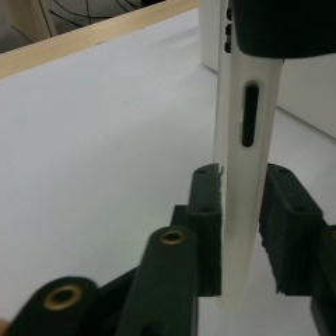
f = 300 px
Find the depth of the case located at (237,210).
3.3 inches

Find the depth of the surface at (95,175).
10.2 inches

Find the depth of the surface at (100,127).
11.7 inches

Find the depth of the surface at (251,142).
2.8 inches

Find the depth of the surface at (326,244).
2.5 inches

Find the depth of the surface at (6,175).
10.4 inches

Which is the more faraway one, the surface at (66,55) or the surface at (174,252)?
the surface at (66,55)

